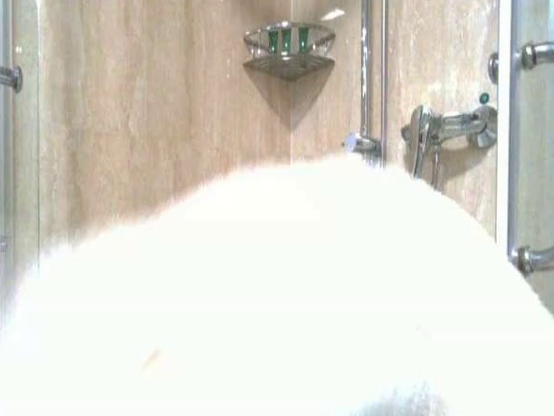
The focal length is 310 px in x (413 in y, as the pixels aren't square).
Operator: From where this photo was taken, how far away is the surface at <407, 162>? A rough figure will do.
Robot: 80 centimeters
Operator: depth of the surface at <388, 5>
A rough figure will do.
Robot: 85 centimeters
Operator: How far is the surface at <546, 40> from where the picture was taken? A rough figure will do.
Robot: 29 centimeters
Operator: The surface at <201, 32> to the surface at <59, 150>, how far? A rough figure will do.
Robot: 49 centimeters
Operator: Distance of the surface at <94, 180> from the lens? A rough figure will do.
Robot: 80 centimeters
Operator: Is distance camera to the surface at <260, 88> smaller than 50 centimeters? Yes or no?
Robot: no
